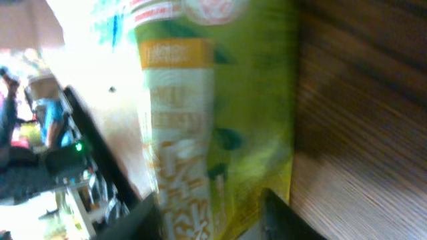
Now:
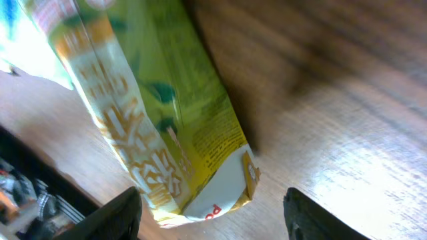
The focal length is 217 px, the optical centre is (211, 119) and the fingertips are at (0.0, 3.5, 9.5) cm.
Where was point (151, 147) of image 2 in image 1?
[194, 193]
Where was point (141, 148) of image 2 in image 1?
[184, 193]
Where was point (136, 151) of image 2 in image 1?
[177, 195]
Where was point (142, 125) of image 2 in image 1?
[195, 167]
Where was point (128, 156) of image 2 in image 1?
[168, 198]
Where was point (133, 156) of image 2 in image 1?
[172, 199]
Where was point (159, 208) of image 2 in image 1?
out of view
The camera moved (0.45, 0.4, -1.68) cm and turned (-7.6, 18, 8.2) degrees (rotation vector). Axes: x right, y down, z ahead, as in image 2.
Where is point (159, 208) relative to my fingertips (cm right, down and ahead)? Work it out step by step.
Match in image 1: out of view, so can't triangulate
Depth by eye: about 9.2 cm
Right of the camera = (x - centre x) * depth / focal length = (159 - 211) * 9.2 / 217 = -2.2 cm
Down from the camera = (y - centre y) * depth / focal length = (208 - 119) * 9.2 / 217 = 3.8 cm
From the fingertips = (right, down, depth) - fingertips = (-2.2, 3.8, 9.2) - (0.0, 3.5, 9.5) = (-2.2, 0.3, -0.3) cm
Is that point where the fingertips would close? maybe
